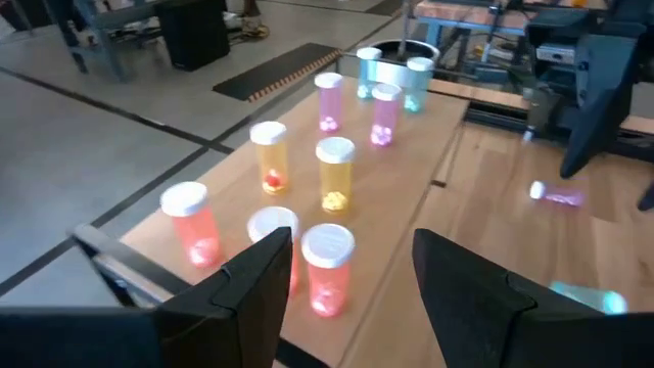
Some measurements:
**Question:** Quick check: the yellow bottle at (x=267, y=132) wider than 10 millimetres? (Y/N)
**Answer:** Y

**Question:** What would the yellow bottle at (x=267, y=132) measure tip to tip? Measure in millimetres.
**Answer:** 64 millimetres

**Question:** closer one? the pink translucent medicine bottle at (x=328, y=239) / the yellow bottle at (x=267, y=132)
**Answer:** the pink translucent medicine bottle

